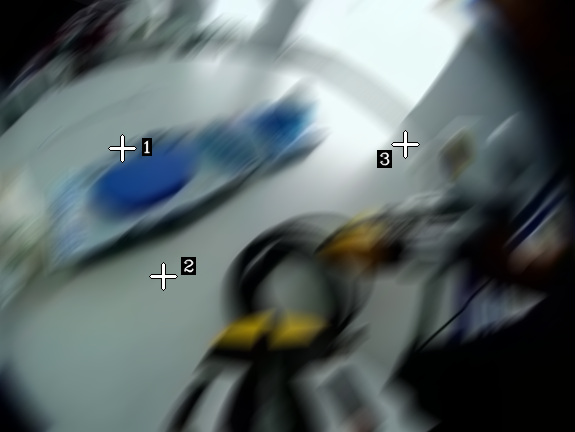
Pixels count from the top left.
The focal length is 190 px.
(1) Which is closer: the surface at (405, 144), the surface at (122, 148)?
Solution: the surface at (122, 148)
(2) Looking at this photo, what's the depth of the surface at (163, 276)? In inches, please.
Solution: 5.0 inches
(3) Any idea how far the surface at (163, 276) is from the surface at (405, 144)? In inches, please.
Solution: 33.5 inches
